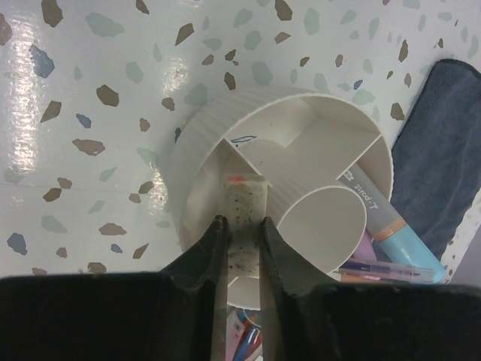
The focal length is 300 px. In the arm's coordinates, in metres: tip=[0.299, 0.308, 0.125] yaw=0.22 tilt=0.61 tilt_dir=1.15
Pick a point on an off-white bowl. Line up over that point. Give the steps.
Off-white bowl: pixel (201, 154)
Going straight down, the gripper lands at: (243, 220)
Offset right in the picture: about -0.013 m
Offset up in the picture: about 0.029 m
Picture right, in the arm's axes = (cos(yaw), sin(yaw)) = (cos(0.22), sin(0.22)) = (0.976, 0.218)
Picture up, in the arm's axes = (-sin(yaw), cos(yaw)) = (-0.218, 0.976)
Move = offset right * picture right + offset up * picture up = -0.013 * (0.976, 0.218) + 0.029 * (-0.218, 0.976) = (-0.019, 0.025) m
Goal = tip + move = (0.299, 0.308) + (-0.019, 0.025) = (0.280, 0.333) m
Length of the move = sqrt((-0.019)^2 + 0.025^2) = 0.031 m
Lined up already (within 0.02 m)? 0.031 >= 0.02, so no
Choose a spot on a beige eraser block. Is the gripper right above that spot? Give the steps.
Beige eraser block: pixel (244, 201)
Going straight down, the gripper lands at: (243, 220)
Offset right in the picture: about -0.004 m
Offset up in the picture: about 0.016 m
Picture right, in the arm's axes = (cos(yaw), sin(yaw)) = (cos(0.22), sin(0.22)) = (0.976, 0.218)
Picture up, in the arm's axes = (-sin(yaw), cos(yaw)) = (-0.218, 0.976)
Move = offset right * picture right + offset up * picture up = -0.004 * (0.976, 0.218) + 0.016 * (-0.218, 0.976) = (-0.007, 0.015) m
Goal = tip + move = (0.299, 0.308) + (-0.007, 0.015) = (0.292, 0.323) m
Length of the move = sqrt((-0.007)^2 + 0.015^2) = 0.017 m
Lined up (within 0.02 m)? 0.017 < 0.02, so yes
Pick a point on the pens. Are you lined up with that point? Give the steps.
Pens: pixel (391, 244)
Going straight down, the gripper lands at: (243, 220)
Offset right in the picture: about 0.103 m
Offset up in the picture: about -0.038 m
Picture right, in the arm's axes = (cos(yaw), sin(yaw)) = (cos(0.22), sin(0.22)) = (0.976, 0.218)
Picture up, in the arm's axes = (-sin(yaw), cos(yaw)) = (-0.218, 0.976)
Move = offset right * picture right + offset up * picture up = 0.103 * (0.976, 0.218) + (-0.038) * (-0.218, 0.976) = (0.109, -0.015) m
Goal = tip + move = (0.299, 0.308) + (0.109, -0.015) = (0.408, 0.293) m
Length of the move = sqrt(0.109^2 + (-0.015)^2) = 0.110 m
Lined up (within 0.02 m)? 0.110 >= 0.02, so no
